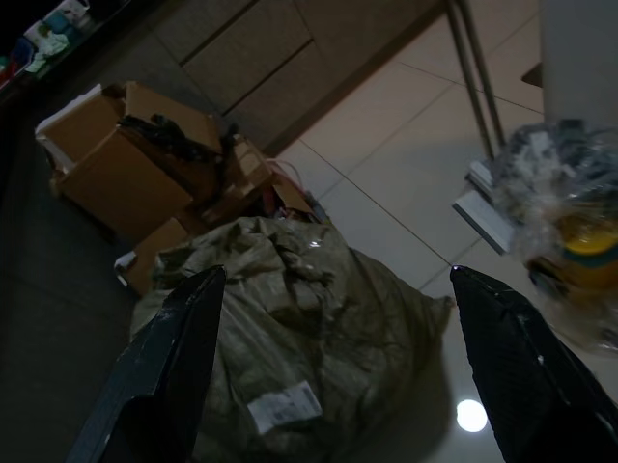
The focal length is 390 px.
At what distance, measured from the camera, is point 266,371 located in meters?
0.681

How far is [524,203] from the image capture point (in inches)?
29.22

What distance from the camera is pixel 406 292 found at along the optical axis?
0.929m

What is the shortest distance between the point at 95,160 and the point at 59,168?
12.4 centimetres

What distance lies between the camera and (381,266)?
0.857m

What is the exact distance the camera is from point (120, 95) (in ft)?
3.146

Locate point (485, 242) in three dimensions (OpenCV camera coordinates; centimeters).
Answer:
(48.5, 2.7, 105.7)

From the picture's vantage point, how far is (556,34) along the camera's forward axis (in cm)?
75.1

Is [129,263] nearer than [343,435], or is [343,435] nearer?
[343,435]

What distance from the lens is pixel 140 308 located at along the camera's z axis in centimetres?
78.1

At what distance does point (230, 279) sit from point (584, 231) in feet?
2.190

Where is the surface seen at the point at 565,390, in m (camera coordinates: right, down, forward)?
(0.044, 0.027, 0.065)

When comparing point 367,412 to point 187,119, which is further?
point 187,119

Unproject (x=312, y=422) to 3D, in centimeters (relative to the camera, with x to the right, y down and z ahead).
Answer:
(0.4, 33.7, 68.0)

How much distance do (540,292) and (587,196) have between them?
333 millimetres

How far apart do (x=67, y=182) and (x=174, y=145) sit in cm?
26.6

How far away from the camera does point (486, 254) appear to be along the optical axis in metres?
1.039

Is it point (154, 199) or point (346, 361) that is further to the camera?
point (154, 199)

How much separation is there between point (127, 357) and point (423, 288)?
1062mm

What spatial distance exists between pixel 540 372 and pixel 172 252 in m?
0.788

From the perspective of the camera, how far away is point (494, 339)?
0.280 feet
